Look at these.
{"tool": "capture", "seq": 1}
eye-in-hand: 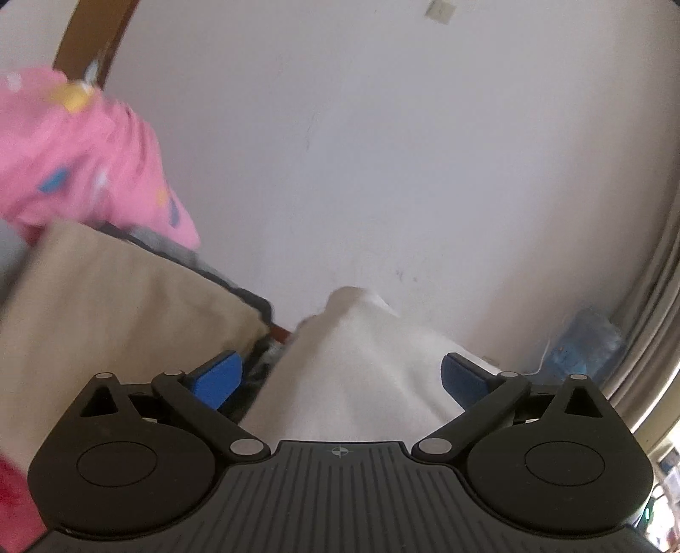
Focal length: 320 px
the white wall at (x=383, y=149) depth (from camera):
99.2 cm
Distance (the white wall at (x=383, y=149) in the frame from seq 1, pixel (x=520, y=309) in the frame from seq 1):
78.2 cm
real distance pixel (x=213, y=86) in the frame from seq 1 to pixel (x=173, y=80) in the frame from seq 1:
23.7 cm
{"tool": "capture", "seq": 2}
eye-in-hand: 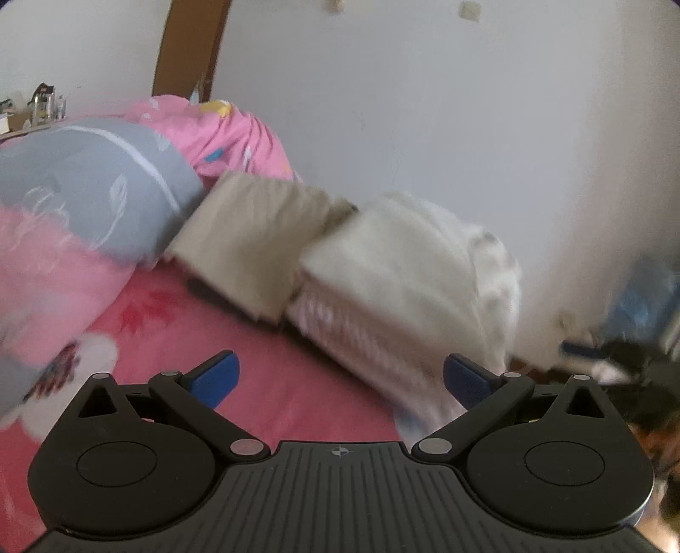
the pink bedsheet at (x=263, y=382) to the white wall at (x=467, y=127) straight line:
115.1 cm
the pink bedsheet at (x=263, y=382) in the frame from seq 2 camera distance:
38.7 cm
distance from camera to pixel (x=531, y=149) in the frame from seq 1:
88.1 cm
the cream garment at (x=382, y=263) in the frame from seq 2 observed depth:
35.8 cm
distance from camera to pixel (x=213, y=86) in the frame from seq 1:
101.2 cm
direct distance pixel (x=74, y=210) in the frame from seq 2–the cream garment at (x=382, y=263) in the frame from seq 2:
41.8 cm
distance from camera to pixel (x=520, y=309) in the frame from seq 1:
108.6 cm
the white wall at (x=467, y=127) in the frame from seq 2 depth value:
106.4 cm
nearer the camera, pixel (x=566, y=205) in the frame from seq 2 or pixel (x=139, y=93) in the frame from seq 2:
Pixel (x=566, y=205) in the frame from seq 2
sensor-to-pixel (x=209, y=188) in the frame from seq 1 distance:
117.8 cm
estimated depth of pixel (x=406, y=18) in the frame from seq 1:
79.7 cm
